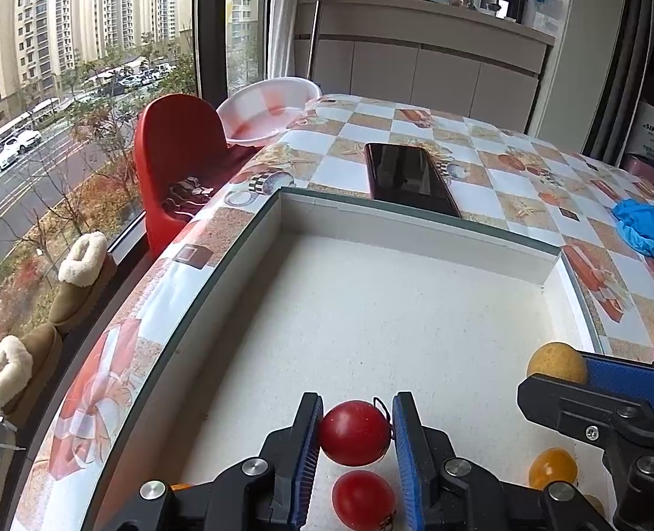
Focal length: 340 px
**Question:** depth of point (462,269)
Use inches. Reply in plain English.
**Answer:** It's 9.1 inches away.

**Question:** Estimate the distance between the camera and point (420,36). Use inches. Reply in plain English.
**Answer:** 49.1 inches, roughly.

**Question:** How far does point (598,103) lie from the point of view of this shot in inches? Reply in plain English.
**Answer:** 41.8 inches from the camera.

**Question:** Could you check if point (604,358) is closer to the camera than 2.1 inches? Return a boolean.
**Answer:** False

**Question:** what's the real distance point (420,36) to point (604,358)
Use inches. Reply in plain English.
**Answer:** They're about 63.1 inches apart.

